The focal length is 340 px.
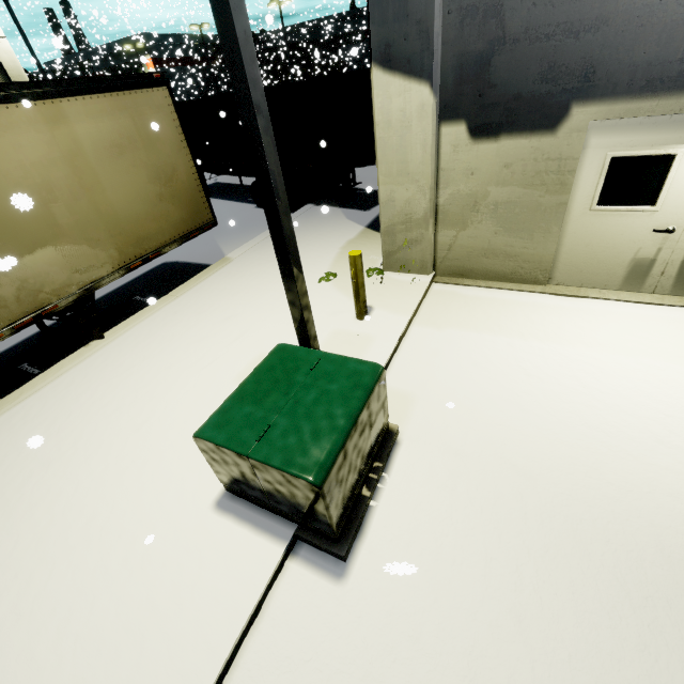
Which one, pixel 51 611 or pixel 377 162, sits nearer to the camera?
pixel 51 611

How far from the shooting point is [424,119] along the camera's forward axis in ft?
17.0

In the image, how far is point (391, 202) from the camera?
20.2 feet

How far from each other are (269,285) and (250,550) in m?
5.21

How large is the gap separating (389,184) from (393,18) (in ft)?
6.94

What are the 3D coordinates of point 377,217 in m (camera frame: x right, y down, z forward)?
(1.02, -3.56, 9.77)

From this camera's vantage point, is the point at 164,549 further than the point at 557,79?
No

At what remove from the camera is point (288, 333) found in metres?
5.73

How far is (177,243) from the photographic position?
282 inches

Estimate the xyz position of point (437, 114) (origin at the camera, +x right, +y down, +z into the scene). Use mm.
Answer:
(1453, -3450, 5195)

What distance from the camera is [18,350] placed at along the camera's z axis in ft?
23.0

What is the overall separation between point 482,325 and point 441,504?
311 cm

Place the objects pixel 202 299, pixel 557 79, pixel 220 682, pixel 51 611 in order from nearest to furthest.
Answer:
pixel 220 682, pixel 51 611, pixel 557 79, pixel 202 299

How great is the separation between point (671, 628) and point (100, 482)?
529 centimetres

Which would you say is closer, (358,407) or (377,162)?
(358,407)

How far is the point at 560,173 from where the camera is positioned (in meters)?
5.03

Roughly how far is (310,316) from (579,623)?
3509 millimetres

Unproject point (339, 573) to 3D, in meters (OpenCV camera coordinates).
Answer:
(-0.02, 2.02, 2.99)

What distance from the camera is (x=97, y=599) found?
2.94 m

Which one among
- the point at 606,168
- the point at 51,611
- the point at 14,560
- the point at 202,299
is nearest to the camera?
the point at 51,611

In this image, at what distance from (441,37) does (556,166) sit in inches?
94.7

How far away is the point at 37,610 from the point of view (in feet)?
9.58

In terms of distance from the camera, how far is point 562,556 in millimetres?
2869
